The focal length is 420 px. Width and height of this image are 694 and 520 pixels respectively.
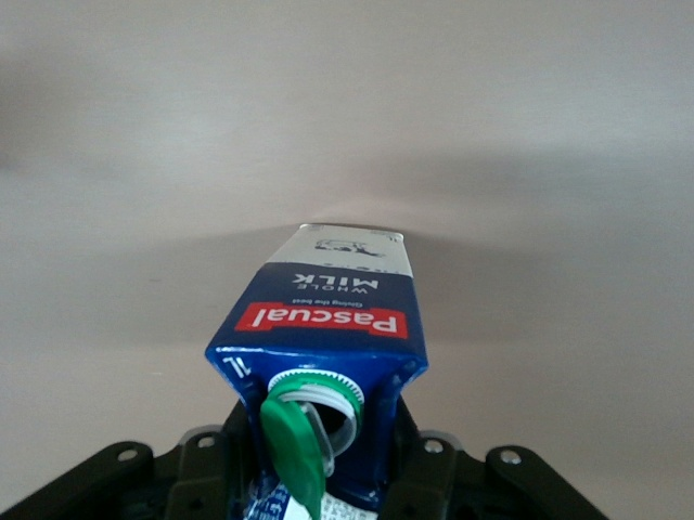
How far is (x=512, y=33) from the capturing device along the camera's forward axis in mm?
279

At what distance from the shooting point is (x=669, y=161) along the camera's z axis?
0.300m

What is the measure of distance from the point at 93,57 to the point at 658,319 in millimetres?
460

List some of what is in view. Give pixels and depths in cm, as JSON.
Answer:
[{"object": "green cap", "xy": [295, 446], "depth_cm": 11.6}, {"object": "milk carton", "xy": [326, 314], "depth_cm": 14.4}]

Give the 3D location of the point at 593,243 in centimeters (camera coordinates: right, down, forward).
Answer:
(18.3, -1.6, 31.5)

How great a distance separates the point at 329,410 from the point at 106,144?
273mm

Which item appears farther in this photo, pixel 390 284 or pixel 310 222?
pixel 310 222

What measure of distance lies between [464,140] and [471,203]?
4.5 cm

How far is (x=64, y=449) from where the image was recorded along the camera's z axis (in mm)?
362

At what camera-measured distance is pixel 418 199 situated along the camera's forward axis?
0.307m

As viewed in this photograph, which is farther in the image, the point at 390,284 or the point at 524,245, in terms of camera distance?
the point at 524,245

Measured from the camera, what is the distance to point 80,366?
0.342m

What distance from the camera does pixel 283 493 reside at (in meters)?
0.130

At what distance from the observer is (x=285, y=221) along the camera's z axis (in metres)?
0.310

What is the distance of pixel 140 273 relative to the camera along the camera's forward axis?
32.1cm

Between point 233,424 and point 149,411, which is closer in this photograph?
point 233,424

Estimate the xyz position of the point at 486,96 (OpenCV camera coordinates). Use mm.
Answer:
(94, -116, 289)

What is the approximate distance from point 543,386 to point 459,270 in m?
0.126
